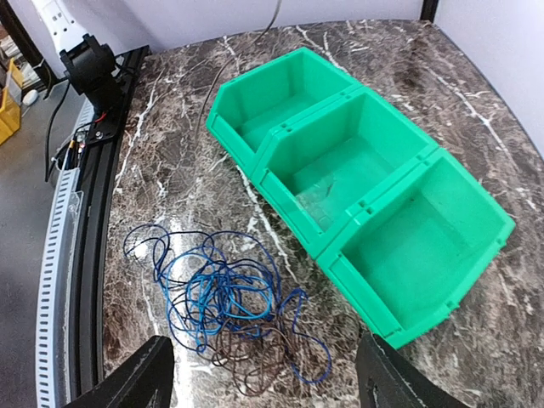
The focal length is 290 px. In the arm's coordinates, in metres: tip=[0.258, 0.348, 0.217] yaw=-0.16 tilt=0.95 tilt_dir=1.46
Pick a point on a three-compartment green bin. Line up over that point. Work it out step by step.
Three-compartment green bin: at (397, 244)
Where the gripper would land: (282, 352)
Gap right in the image ≈ 0.135 m
Gap up in the image ≈ 0.110 m
Image right, in the arm's axes = (cos(yaw), sin(yaw)) = (cos(-0.16), sin(-0.16)) = (0.987, -0.159)
Image up, in the arm's axes = (-sin(yaw), cos(yaw)) = (0.159, 0.987)
Move = gap right · image right + gap up · image up = 0.135 · (0.987, -0.159) + 0.110 · (0.159, 0.987) = (0.151, 0.087) m
Goal = tip + move = (0.258, 0.348) + (0.151, 0.087) = (0.409, 0.435) m
Distance to move = √(0.151² + 0.087²) = 0.174 m
Lined up to begin with (within 0.02 m)? 0.174 ≥ 0.02, so no
